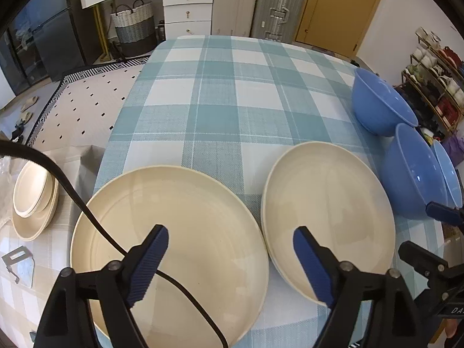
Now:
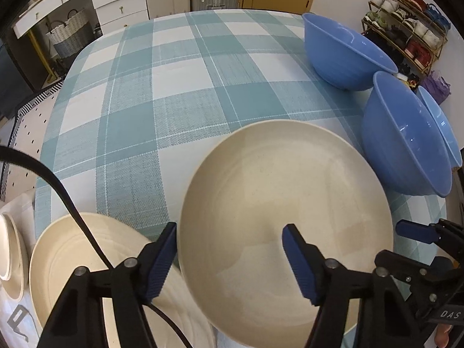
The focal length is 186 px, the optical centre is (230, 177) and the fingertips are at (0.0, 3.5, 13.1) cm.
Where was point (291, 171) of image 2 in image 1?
[332, 180]
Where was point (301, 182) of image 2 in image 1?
[337, 189]
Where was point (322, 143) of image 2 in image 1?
[354, 167]
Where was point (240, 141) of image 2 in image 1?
[301, 151]
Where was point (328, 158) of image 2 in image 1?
[356, 179]
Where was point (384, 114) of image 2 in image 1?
[399, 156]
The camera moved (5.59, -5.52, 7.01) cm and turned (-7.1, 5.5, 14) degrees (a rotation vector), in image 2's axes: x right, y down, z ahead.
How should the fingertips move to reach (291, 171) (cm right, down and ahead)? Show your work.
In image 1: (332, 180)
Lens distortion: too large to triangulate
Depth ≈ 18.7 cm
Right of the camera ≈ 6.4 cm
Down from the camera ≈ -0.7 cm
Offset = (right, down, depth) - fingertips = (6.4, -0.7, 18.7) - (0.0, 3.5, 13.1) = (6.4, -4.2, 5.6) cm
Is that point where the fingertips would close? no
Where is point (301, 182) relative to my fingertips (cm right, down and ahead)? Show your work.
In image 1: (337, 189)
Lens distortion: too large to triangulate
Depth ≈ 18.6 cm
Right of the camera ≈ 7.5 cm
Down from the camera ≈ 0.5 cm
Offset = (right, down, depth) - fingertips = (7.5, 0.5, 18.6) - (0.0, 3.5, 13.1) = (7.5, -3.0, 5.5) cm
Is that point where the fingertips would close? no
